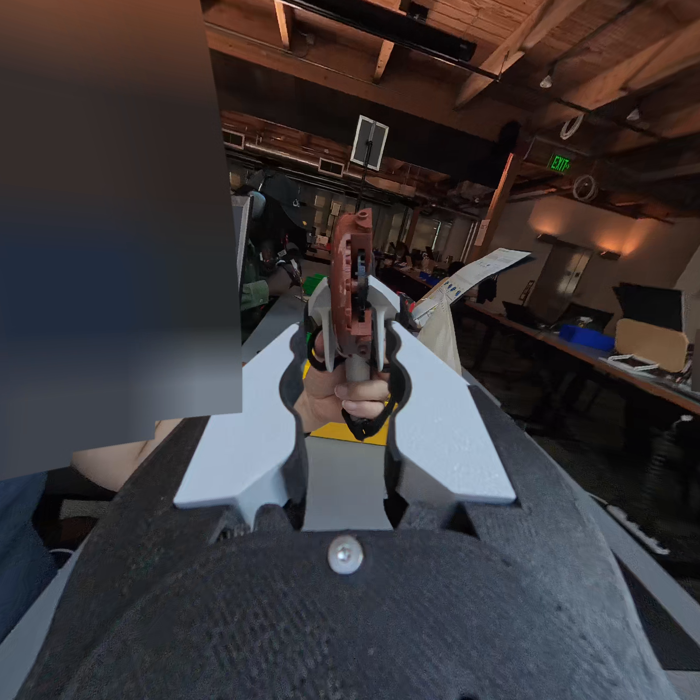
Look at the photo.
Distance from camera to the surface at x=497, y=200: does it exceed 900 centimetres?
A) Yes B) No
Answer:
B
Distance from camera to the surface at x=510, y=603: does it exceed 7 centimetres?
A) Yes B) No
Answer:
B
Distance from camera to the surface at x=649, y=580: does it exceed 23 centimetres?
A) Yes B) No
Answer:
A
